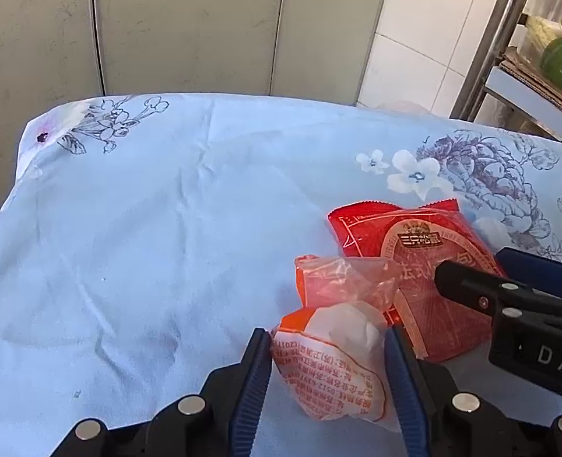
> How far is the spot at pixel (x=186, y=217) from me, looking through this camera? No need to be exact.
19cm.
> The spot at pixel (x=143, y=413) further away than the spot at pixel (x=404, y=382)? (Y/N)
Y.
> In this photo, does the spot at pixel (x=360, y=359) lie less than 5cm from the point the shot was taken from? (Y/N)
N.
